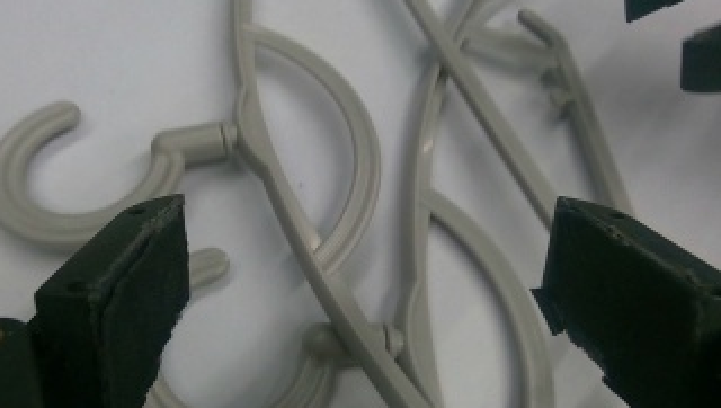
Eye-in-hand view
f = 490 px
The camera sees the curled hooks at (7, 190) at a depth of 15.6 cm.
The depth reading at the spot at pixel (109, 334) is 6.5 cm.
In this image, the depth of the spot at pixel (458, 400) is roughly 16.1 cm.
